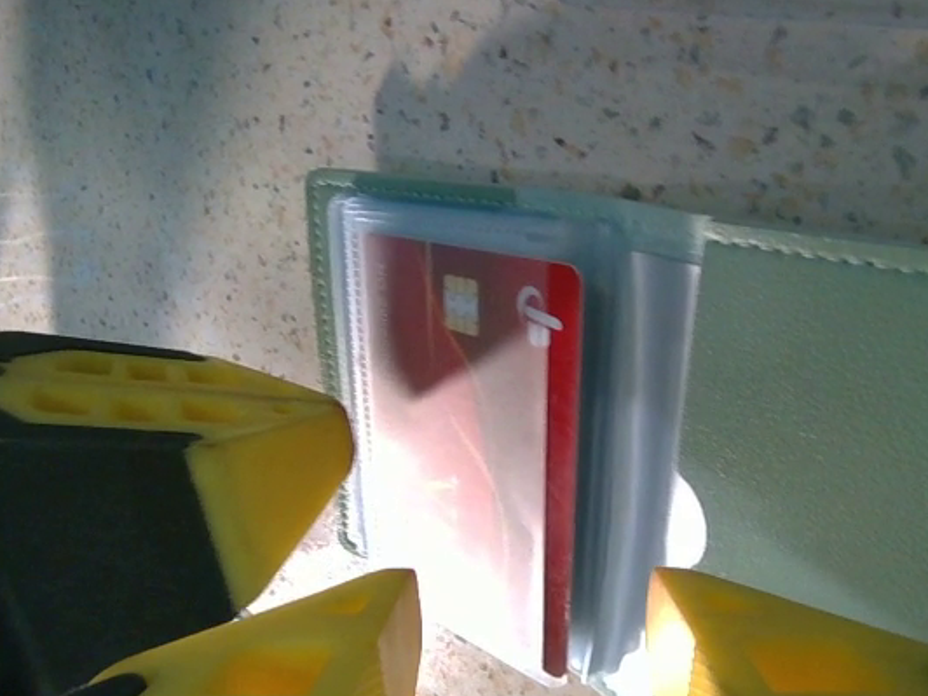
Q: Is 3cm of forward travel too little to carry the fingertips to the point where they line up with the card holder located at (x=888, y=428)?
A: No
B: Yes
A: A: No
Q: Could the fingertips reach the red card located at (x=468, y=445) only by traveling more than 2cm in a straight line?
A: No
B: Yes
A: B: Yes
Q: Should the gripper move to the right or to the left in order to line up with the card holder located at (x=888, y=428)?
A: right
B: left
A: A: right
